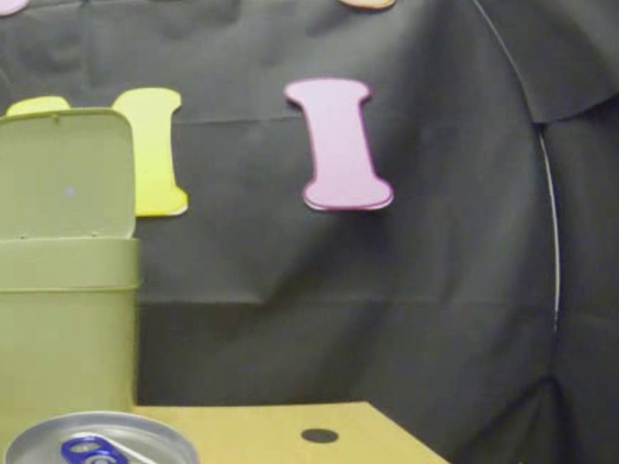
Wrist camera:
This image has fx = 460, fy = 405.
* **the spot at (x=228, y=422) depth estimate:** 61.5 cm.
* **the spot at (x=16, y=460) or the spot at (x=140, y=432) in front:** The spot at (x=16, y=460).
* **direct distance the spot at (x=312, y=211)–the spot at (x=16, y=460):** 73.7 cm.
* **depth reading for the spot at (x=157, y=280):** 74.0 cm.
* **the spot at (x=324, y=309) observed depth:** 79.5 cm.
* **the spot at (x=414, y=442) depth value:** 58.7 cm.
